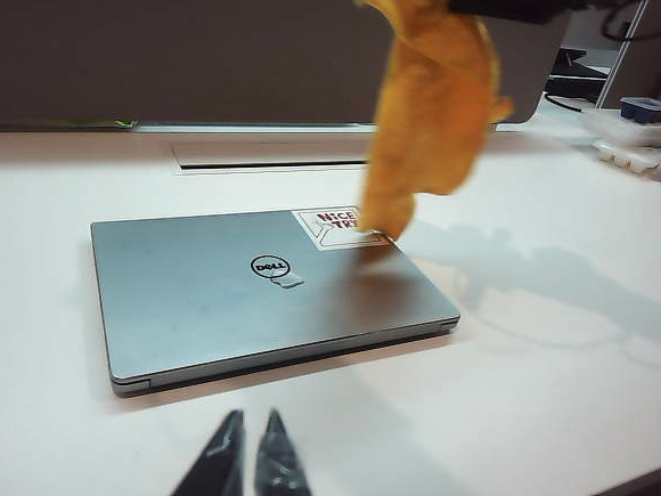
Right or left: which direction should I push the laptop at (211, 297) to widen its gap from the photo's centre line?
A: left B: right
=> A
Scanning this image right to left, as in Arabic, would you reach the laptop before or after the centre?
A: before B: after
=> B
